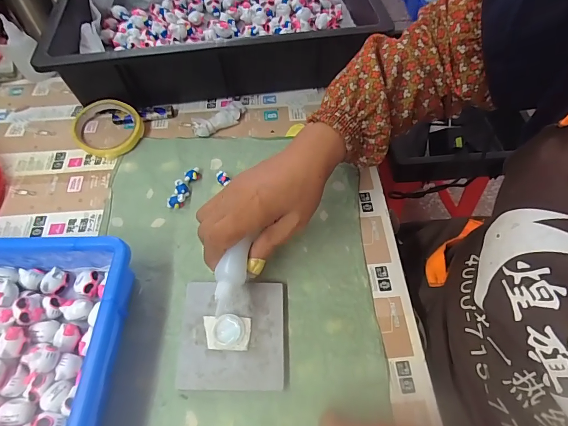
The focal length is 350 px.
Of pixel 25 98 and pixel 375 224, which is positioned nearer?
pixel 375 224

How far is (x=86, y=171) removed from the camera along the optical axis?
0.448 metres

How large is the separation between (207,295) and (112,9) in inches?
20.28

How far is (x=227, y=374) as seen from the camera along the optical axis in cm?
31.9

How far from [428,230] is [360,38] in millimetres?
271

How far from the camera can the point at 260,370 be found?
32.1cm

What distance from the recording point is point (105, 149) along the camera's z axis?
453mm

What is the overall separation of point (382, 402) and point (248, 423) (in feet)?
0.394

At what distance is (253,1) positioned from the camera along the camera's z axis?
0.615 metres

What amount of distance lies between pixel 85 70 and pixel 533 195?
0.488 m

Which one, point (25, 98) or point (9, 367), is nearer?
point (9, 367)

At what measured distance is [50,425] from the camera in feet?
0.934

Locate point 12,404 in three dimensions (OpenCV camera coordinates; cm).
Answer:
(-22.5, 15.9, 30.1)

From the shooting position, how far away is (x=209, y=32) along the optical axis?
0.558 metres

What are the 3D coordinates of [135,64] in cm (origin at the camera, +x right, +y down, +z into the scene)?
(-18.0, -18.1, 43.6)

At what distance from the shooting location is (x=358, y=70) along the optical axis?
341mm

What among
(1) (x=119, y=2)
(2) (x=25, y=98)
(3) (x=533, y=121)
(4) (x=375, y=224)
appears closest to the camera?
(3) (x=533, y=121)

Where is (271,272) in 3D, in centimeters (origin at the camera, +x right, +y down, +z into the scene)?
(-1.3, 6.3, 37.7)

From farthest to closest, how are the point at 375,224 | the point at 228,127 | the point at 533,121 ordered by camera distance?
1. the point at 228,127
2. the point at 375,224
3. the point at 533,121

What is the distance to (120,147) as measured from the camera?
45.2 centimetres

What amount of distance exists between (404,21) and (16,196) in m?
1.972

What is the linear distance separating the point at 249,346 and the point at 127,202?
22.6 cm

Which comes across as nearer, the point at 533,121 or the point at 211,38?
the point at 533,121
